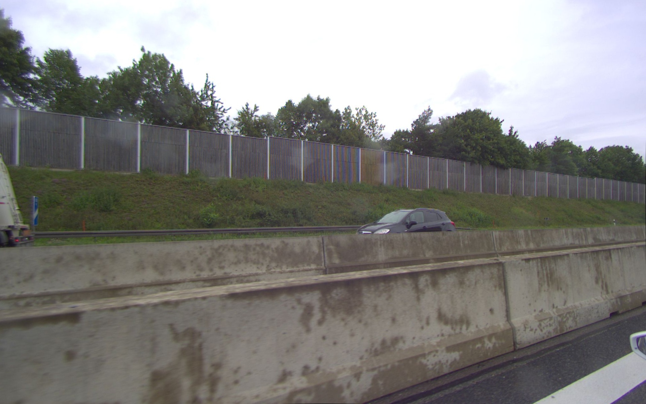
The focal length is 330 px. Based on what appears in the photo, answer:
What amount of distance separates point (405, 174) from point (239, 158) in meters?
22.8

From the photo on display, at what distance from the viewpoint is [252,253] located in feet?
20.9

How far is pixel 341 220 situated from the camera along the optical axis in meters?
30.8

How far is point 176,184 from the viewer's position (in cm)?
2843

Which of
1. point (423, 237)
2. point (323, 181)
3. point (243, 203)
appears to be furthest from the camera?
point (323, 181)

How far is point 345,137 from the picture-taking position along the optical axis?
41.2 m

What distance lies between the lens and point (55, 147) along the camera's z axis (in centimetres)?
2627

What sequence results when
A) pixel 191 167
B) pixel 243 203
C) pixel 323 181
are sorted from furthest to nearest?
pixel 323 181 → pixel 191 167 → pixel 243 203

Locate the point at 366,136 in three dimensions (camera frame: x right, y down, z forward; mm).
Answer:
(5183, -8165, 41694)

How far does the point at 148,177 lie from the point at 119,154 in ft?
11.5

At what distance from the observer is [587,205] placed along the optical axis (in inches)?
2531

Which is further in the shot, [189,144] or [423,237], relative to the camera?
[189,144]

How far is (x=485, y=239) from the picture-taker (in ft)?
32.9

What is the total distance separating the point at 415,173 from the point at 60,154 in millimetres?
39077

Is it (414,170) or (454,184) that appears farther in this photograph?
(454,184)

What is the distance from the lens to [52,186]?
1267 centimetres

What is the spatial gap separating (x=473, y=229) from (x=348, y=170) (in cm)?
3109

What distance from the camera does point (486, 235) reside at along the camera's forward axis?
33.0 ft

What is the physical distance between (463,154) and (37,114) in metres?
51.0

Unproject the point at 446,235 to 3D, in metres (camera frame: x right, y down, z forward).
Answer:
(3.37, 0.82, 9.20)

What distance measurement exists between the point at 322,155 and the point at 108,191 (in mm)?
21789

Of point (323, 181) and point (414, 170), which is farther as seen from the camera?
point (414, 170)

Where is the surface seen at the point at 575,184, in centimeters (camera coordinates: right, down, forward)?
(5294, -400, 7004)
